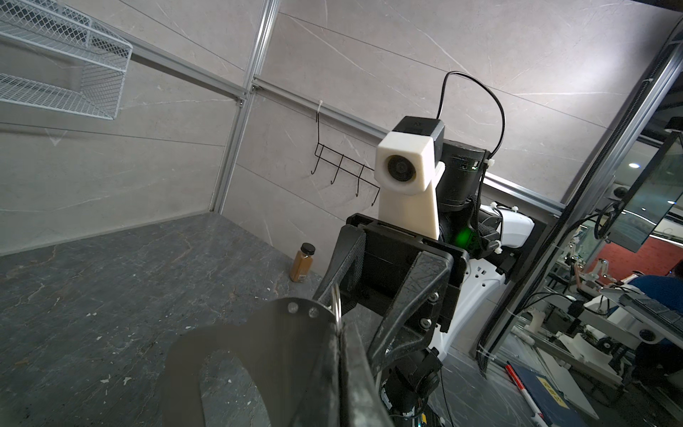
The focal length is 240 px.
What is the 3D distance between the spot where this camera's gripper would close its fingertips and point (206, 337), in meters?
0.056

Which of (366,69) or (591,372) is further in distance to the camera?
(591,372)

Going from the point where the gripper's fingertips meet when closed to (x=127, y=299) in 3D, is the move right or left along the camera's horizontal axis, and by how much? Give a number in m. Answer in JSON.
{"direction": "left", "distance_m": 0.409}

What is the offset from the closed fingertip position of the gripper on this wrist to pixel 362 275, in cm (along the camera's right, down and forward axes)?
(1.9, 0.7, 10.9)

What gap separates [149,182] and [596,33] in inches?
47.11

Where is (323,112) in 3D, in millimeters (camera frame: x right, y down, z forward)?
(-57, -267, 761)

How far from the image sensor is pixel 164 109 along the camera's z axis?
625 millimetres

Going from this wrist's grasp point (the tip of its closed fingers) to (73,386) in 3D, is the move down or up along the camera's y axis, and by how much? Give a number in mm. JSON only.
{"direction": "down", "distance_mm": 180}

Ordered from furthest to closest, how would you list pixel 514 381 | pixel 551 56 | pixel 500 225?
pixel 514 381 → pixel 551 56 → pixel 500 225

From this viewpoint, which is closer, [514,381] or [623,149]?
[623,149]

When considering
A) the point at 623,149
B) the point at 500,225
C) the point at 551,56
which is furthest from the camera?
the point at 551,56

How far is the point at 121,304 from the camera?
0.443 meters

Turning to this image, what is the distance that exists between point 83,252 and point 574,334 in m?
1.673

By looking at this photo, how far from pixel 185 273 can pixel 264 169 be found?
422mm

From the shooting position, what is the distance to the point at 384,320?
0.132 m

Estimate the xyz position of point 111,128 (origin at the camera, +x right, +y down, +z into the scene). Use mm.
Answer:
(-518, -155, 536)

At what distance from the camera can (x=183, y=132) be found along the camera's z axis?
70.0cm

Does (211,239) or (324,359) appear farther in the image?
(211,239)

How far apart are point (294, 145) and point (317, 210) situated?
225 millimetres

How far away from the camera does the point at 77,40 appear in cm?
40.6

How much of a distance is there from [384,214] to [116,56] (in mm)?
534

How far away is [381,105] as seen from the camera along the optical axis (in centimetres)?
73.5

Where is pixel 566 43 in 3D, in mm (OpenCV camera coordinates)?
(559, -366, 590)

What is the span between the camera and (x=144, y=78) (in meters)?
0.556

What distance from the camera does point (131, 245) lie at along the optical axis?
1.909 ft

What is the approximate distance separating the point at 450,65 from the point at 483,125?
18.2cm

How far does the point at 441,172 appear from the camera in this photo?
0.172m
